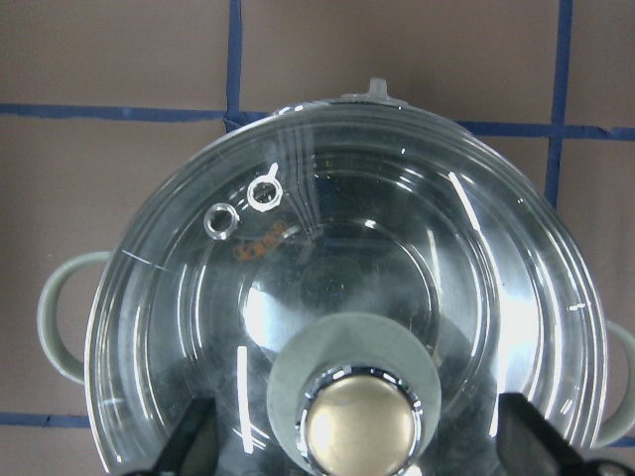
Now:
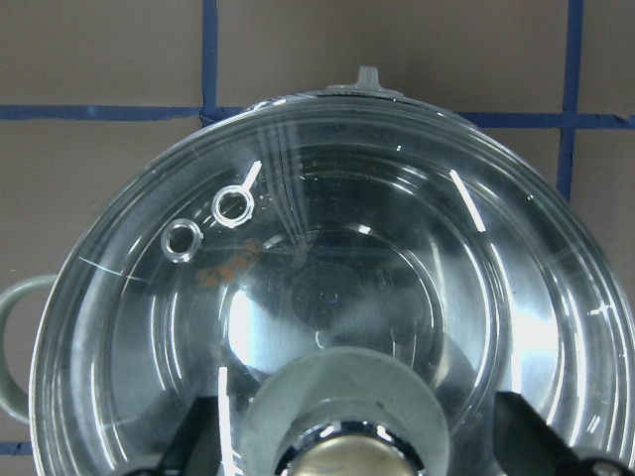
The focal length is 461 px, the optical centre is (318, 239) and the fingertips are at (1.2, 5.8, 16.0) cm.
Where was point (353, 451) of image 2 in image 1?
[362, 388]
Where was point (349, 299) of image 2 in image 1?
[356, 287]
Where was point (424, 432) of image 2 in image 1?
[420, 384]
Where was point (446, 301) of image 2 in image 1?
[443, 291]
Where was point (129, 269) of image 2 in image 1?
[169, 248]
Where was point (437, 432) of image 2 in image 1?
[431, 385]
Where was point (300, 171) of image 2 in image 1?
[314, 169]
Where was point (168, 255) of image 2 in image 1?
[209, 233]
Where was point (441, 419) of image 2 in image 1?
[434, 375]
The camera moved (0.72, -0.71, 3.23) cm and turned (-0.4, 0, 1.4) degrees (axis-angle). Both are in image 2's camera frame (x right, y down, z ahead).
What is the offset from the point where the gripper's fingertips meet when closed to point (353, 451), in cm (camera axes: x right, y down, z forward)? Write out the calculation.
Match in image 1: (362, 388)
Lens distortion: small
With the camera's turn undone = (362, 388) rotated by (0.4, 0, -1.4) degrees = (365, 383)
Parallax in y = 383 - 451 = -68 px
Pixels from centre = 383 - 239 = 144 px
Depth = (focal length * move down - pixels from centre * move ahead) / parallax = (461 * (-0.71) - 144 * 3.23) / (-68) = (-327.31 - 465.12) / (-68) = -792.43 / (-68) = 11.7 cm
Right of the camera = (x - centre x) * depth / focal length = (353 - 318) * 11.7 / 461 = 0.9 cm
Down from the camera = (y - centre y) * depth / focal length = (451 - 239) * 11.7 / 461 = 5.4 cm
Offset = (right, down, depth) - fingertips = (0.9, 5.4, 11.7) - (1.2, 5.8, 16.0) = (-0.3, -0.4, -4.3) cm
Is that point where the fingertips would close? maybe
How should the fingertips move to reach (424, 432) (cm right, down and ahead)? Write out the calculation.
Match in image 1: (420, 384)
Lens distortion: small
With the camera's turn undone = (420, 384) rotated by (0.4, 0, -1.4) degrees = (423, 378)
Parallax in y = 378 - 432 = -54 px
Pixels from centre = 378 - 239 = 139 px
Depth = (focal length * move down - pixels from centre * move ahead) / parallax = (461 * (-0.71) - 139 * 3.23) / (-54) = (-327.31 - 448.97) / (-54) = -776.28 / (-54) = 14.4 cm
Right of the camera = (x - centre x) * depth / focal length = (424 - 318) * 14.4 / 461 = 3.3 cm
Down from the camera = (y - centre y) * depth / focal length = (432 - 239) * 14.4 / 461 = 6.0 cm
Offset = (right, down, depth) - fingertips = (3.3, 6.0, 14.4) - (1.2, 5.8, 16.0) = (2.1, 0.2, -1.6) cm
Is that point where the fingertips would close? maybe
